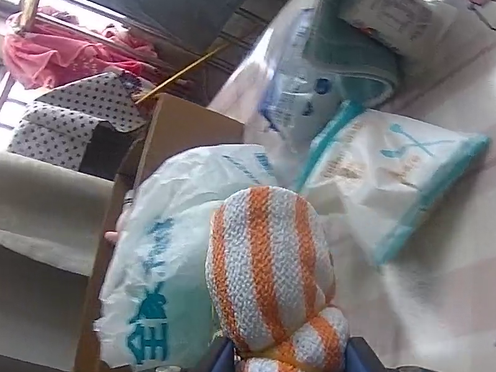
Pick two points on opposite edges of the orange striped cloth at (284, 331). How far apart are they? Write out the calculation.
Physical size: about 3.4 cm
Opposite edges: (229, 337), (346, 326)
Apparent size = sqrt((346 - 229)^2 + (337 - 326)^2) = 118 px
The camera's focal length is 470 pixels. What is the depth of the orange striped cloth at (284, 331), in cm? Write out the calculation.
Depth = focal length * physical size / apparent size = 470 * 3.4 / 118 = 13.5 cm
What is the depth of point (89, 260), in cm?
106.8
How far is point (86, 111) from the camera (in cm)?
142.1
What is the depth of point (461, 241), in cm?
23.7
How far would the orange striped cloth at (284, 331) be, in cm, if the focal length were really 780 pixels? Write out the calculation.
Depth = focal length * physical size / apparent size = 780 * 3.4 / 118 = 22.5 cm
